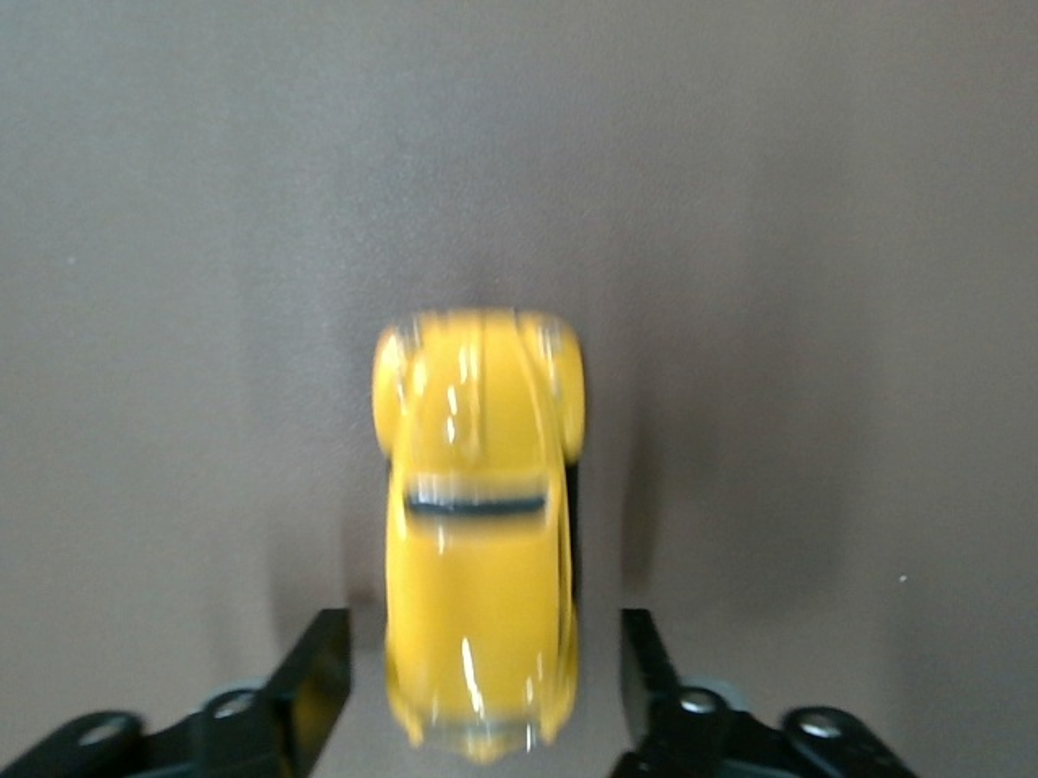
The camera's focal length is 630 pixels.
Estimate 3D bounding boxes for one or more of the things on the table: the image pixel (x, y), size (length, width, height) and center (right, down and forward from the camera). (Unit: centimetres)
- yellow toy car: [479, 414]; [8.5, 4.1, 4.3]; [-0.9, 2.7, 13.3] cm

